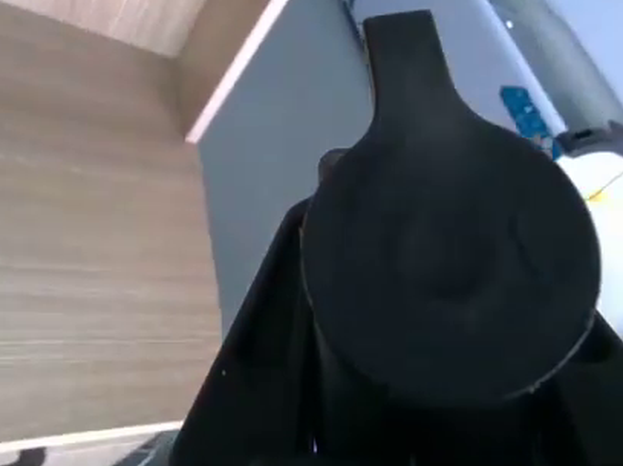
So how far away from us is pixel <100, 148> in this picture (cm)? 56.0 cm from the camera.
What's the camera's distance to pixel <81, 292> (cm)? I'd estimate 46.9 cm.
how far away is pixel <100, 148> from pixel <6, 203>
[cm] That's roughly 12.0 cm.
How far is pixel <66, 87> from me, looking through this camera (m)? Maybe 0.574 m.
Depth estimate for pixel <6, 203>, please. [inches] That's 18.6 in.
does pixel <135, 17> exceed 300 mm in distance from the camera Yes.
